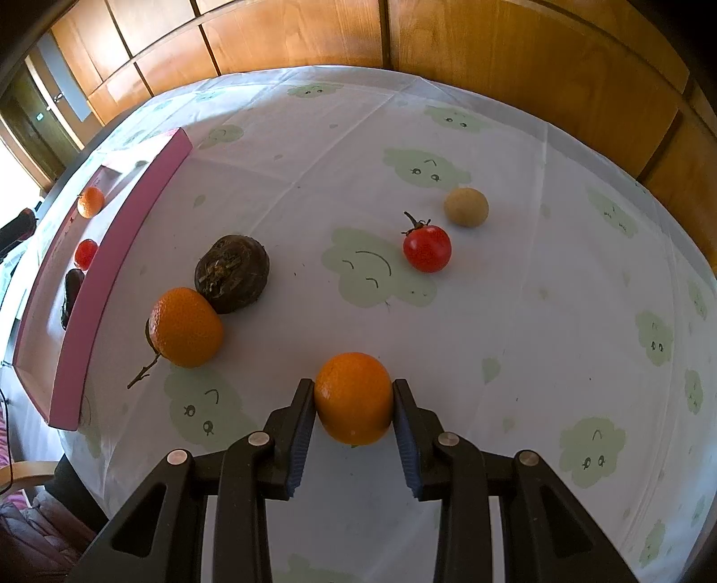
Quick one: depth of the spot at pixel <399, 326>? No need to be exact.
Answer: It's roughly 14 cm from the lens.
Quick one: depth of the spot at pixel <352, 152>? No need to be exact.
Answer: It's roughly 19 cm from the lens.
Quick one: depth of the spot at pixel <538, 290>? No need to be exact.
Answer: It's roughly 14 cm from the lens.
